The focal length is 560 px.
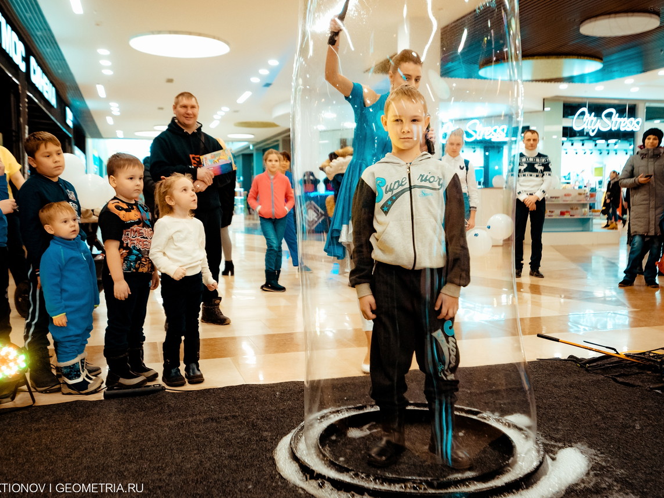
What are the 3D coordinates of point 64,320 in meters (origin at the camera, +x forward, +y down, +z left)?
(2.50, 0.32, 1.20)

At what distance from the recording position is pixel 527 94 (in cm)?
1475

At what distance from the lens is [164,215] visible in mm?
2712

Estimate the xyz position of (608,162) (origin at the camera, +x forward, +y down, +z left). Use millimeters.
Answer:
(16416, -2529, -8124)

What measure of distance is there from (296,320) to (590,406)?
2337 mm

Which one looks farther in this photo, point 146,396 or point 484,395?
point 146,396

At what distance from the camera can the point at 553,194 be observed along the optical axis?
12218mm

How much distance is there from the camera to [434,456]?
5.65ft

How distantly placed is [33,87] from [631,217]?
8603 mm

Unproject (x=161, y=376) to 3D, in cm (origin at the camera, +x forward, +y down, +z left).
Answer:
(286, 65, 87)

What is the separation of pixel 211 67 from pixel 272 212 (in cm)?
737

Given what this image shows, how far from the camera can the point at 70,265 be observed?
101 inches

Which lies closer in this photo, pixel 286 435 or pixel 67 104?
pixel 286 435

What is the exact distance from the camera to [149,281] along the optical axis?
275cm

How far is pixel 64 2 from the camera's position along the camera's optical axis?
7.75 m

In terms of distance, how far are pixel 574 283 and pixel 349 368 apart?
4878mm

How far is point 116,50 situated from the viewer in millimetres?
10394

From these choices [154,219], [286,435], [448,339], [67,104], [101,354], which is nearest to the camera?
[448,339]

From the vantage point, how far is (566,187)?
1366 centimetres

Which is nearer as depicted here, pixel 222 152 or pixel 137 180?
pixel 137 180

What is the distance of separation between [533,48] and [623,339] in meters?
7.39

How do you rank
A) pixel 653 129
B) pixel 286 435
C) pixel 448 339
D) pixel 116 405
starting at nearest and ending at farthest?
pixel 448 339 → pixel 286 435 → pixel 116 405 → pixel 653 129

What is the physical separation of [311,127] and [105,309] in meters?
3.50
